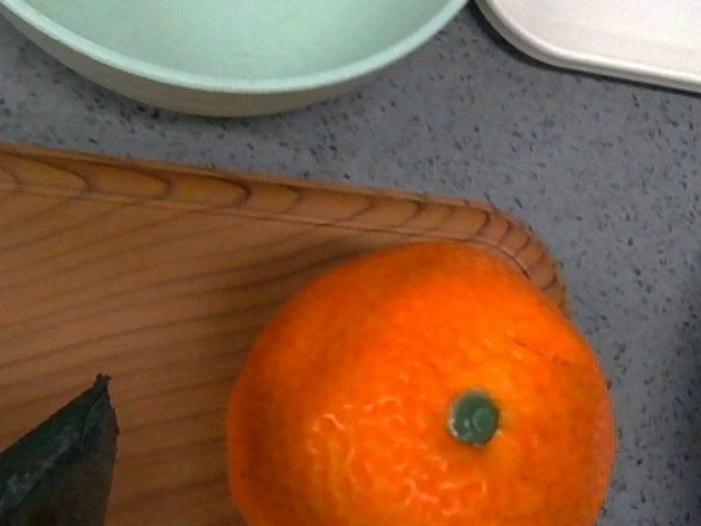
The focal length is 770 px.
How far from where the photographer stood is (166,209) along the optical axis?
192 mm

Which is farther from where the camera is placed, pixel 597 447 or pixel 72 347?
pixel 72 347

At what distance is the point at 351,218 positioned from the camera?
0.204 m

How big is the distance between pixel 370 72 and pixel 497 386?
0.074m

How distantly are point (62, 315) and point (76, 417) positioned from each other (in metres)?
0.095

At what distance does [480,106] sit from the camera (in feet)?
0.773

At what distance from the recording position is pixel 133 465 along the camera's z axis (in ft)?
0.572

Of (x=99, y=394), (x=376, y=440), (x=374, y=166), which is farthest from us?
(x=374, y=166)

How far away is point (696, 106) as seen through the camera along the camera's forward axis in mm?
261

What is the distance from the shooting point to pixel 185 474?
17.7cm

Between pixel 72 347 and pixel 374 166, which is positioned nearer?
pixel 72 347

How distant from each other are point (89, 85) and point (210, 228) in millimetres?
53

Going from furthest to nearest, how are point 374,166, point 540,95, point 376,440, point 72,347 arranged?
point 540,95
point 374,166
point 72,347
point 376,440

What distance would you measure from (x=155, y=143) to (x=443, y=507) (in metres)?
0.130

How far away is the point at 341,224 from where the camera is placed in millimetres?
203

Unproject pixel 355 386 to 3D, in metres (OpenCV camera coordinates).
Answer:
(0.001, 0.020, 0.123)

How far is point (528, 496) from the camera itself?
123mm

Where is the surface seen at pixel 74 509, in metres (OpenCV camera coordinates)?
(-0.031, 0.028, 0.087)

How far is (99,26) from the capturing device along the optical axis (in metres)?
0.201

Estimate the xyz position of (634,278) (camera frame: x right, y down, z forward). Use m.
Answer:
(0.086, 0.005, 0.232)

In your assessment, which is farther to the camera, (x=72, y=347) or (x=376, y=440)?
(x=72, y=347)

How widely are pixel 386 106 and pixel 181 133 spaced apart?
0.060 metres

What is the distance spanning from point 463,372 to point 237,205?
0.092m
